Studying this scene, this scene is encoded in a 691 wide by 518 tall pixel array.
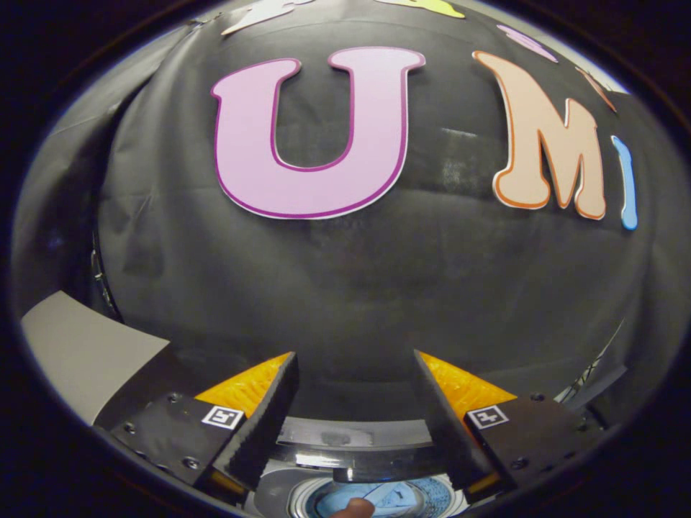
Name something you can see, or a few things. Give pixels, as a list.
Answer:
- washing machine (345, 460)

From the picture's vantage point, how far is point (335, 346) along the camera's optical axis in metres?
0.292

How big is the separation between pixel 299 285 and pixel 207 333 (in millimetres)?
191

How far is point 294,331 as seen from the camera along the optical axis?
29.0 centimetres

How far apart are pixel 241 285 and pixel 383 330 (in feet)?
0.627

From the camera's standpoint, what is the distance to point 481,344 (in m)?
0.282

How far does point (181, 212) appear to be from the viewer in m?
0.256

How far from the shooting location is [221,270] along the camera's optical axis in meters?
0.274

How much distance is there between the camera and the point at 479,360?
0.951 ft

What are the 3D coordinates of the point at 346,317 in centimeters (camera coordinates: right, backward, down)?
(0.1, -28.0, 8.2)

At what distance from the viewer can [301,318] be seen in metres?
0.284

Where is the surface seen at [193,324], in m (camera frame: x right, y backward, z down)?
(-0.243, -0.304, 0.113)

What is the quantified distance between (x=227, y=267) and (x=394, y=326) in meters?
0.228

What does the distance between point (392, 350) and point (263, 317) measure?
178 mm

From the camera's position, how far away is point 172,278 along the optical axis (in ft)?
0.933
